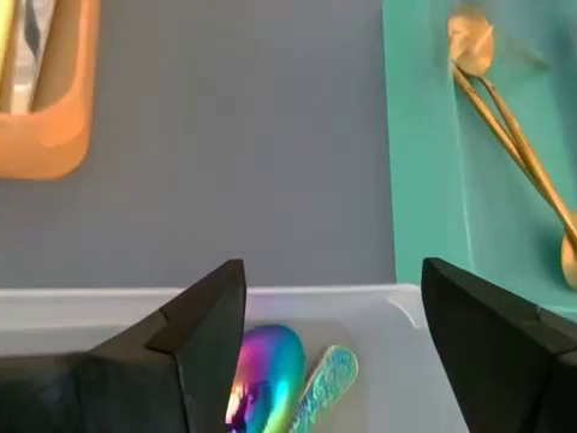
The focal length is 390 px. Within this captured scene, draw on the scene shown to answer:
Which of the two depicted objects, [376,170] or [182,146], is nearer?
[182,146]

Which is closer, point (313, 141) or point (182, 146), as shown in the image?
point (182, 146)

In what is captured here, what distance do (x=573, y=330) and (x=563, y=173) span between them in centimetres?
29.1

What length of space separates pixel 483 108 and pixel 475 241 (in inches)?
4.08

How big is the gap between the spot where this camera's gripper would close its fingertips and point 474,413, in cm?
4.5

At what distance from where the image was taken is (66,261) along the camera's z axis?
17.3 centimetres

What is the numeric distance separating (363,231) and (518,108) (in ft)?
0.61

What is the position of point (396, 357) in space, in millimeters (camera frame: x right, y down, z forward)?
(58, 76, 208)

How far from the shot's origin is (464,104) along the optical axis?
288 millimetres

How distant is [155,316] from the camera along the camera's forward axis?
2.90 inches

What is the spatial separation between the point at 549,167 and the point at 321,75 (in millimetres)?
193

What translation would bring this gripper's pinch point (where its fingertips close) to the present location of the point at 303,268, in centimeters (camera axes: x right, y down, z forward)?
(-0.4, 0.9, 9.9)

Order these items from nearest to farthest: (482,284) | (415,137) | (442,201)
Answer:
(482,284), (442,201), (415,137)

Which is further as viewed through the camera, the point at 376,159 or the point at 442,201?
the point at 376,159

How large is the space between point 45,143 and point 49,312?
0.234 feet

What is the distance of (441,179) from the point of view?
0.20 m

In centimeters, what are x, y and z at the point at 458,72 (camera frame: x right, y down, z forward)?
(12.7, -10.7, 28.8)

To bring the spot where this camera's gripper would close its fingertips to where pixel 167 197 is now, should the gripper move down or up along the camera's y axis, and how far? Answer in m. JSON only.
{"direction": "up", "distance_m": 0.028}

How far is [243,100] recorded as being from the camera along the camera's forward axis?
0.23 metres

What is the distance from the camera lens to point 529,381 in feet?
0.21

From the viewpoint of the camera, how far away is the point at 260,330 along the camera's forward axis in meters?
0.19

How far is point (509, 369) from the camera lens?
0.07m

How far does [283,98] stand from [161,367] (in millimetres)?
205

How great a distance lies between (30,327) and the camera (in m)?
0.16

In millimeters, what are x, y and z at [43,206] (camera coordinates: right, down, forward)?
(-111, -5, 177)

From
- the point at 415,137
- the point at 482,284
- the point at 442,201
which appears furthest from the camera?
the point at 415,137

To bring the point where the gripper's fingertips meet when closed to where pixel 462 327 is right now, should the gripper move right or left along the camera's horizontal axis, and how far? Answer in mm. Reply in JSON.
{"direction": "right", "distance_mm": 26}
